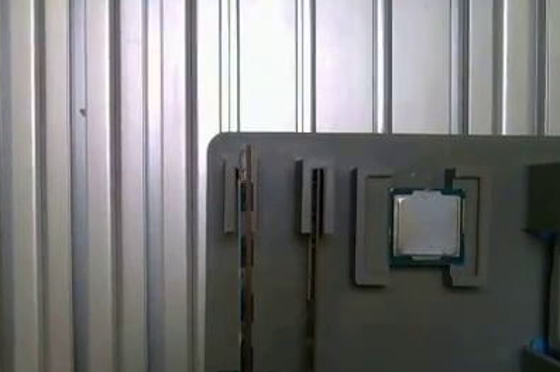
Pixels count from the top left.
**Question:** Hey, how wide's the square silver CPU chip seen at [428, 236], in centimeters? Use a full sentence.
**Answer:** The physical width of the square silver CPU chip seen at [428, 236] comes out to 3.4 centimeters.

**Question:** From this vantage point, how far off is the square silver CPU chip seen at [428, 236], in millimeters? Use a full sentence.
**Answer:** The z-distance from the camera to the square silver CPU chip seen at [428, 236] is 266 millimeters.

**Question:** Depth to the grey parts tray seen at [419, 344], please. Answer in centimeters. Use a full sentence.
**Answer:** Seen from the camera, the grey parts tray seen at [419, 344] lies at a depth of 28.0 centimeters.

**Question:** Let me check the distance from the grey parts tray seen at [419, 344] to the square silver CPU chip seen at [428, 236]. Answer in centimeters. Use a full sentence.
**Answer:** As the crow flies, the grey parts tray seen at [419, 344] to the square silver CPU chip seen at [428, 236] is 5.7 centimeters.

